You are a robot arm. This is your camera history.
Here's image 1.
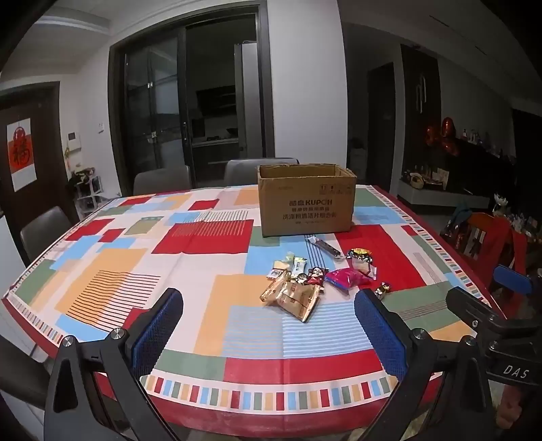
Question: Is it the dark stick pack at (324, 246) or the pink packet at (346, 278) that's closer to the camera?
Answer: the pink packet

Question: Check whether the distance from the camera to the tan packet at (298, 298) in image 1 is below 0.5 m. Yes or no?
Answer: yes

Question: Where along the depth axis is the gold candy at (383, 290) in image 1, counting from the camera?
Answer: 0.315 m

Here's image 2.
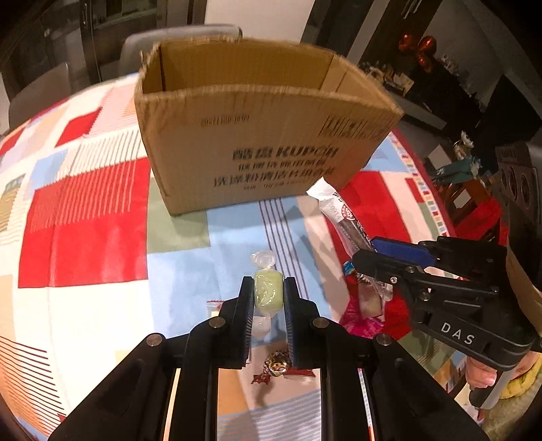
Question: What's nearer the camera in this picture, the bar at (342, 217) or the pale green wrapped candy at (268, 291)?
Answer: the pale green wrapped candy

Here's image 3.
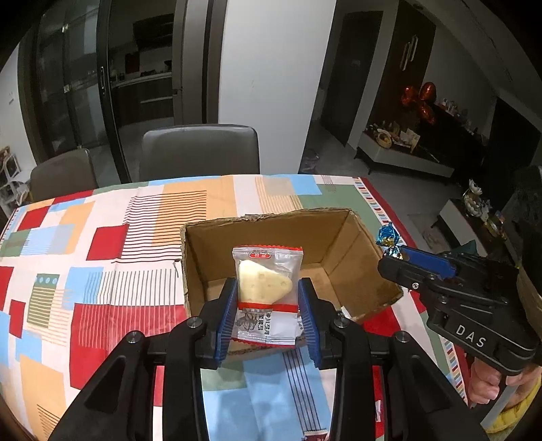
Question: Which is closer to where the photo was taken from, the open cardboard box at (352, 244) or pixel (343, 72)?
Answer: the open cardboard box at (352, 244)

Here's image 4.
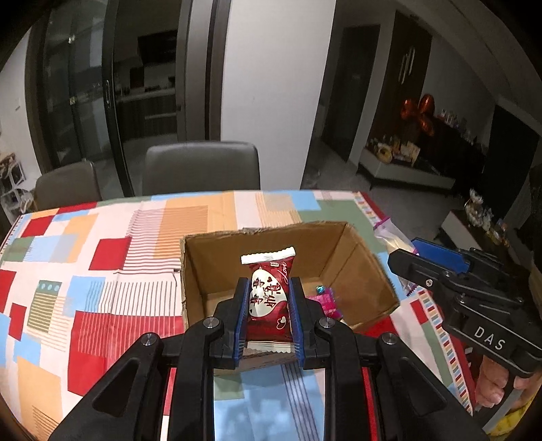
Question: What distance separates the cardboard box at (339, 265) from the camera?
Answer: 0.328 m

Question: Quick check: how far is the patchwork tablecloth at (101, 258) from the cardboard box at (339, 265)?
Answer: 0.498 m

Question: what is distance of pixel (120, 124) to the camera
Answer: 2.369 m

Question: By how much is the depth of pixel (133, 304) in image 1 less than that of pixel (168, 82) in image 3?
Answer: 1.859 m

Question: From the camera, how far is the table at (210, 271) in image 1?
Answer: 0.412 m

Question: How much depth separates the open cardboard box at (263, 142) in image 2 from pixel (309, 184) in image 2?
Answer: 0.087 m

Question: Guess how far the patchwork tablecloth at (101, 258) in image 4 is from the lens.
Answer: 0.360 m

